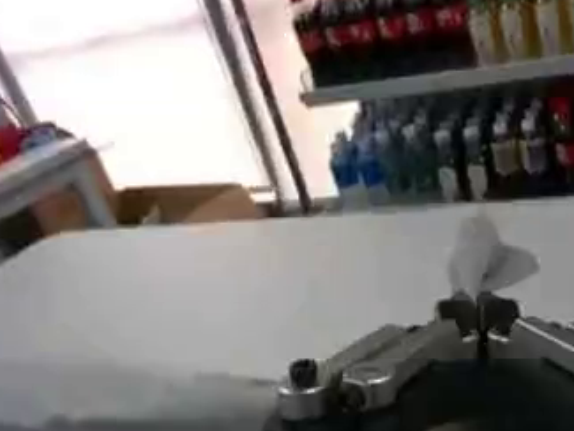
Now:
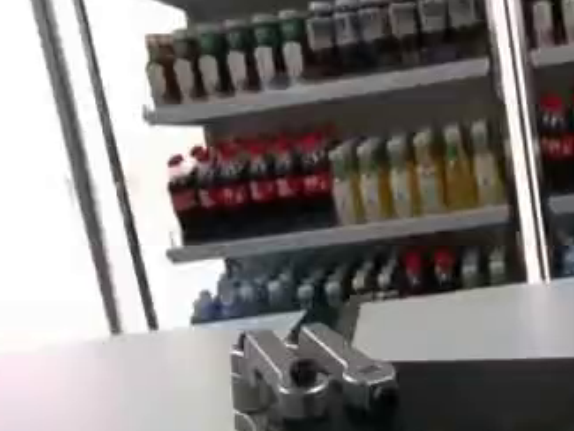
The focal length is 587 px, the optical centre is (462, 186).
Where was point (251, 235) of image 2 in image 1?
[383, 77]
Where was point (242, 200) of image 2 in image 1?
[370, 39]
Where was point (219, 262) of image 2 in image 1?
[353, 103]
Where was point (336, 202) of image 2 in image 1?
[473, 38]
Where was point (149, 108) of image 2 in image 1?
out of view
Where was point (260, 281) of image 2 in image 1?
[395, 125]
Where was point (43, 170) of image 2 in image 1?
[180, 6]
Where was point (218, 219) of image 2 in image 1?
[347, 60]
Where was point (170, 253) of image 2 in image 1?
[303, 96]
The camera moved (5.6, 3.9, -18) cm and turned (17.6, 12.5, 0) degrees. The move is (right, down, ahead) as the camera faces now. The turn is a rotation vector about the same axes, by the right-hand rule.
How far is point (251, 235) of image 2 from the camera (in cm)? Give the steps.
Same point in image 1: (383, 77)
Lens distortion: small
Without the rotation = (383, 77) rotated by (-17.6, -12.5, 0) degrees = (247, 259)
Shift in y = 259 − 235 = 24 px
Pixels from centre = 259 − 186 = 73 px
Depth = (focal length × move down − pixels from centre × move ahead) ÷ shift = (587 × 3.9 − 73 × (-18)) ÷ 24 = (2289.3 − (-1314)) ÷ 24 = 3603.3 ÷ 24 = 150.1 cm
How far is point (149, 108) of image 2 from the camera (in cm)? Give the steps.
Same point in image 1: out of view, so can't triangulate
Depth by eye ≈ 151.4 cm
